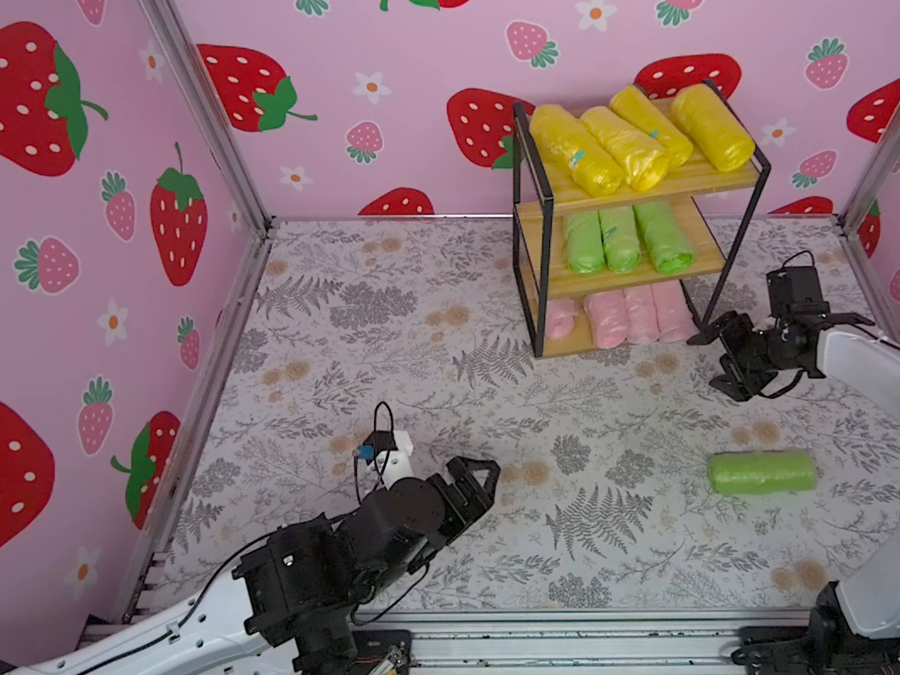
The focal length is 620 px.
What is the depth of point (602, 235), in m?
0.934
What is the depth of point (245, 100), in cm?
106.2
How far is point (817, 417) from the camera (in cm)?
96.3
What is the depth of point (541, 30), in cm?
97.9
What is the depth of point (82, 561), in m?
0.772
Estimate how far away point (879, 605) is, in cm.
59.9
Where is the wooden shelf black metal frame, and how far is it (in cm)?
(631, 269), 91.4 cm
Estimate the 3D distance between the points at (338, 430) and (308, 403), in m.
0.072
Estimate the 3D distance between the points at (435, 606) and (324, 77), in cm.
82.0
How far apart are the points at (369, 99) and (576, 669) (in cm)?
90.7
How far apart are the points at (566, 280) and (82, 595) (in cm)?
73.8
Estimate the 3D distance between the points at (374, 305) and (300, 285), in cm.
15.0
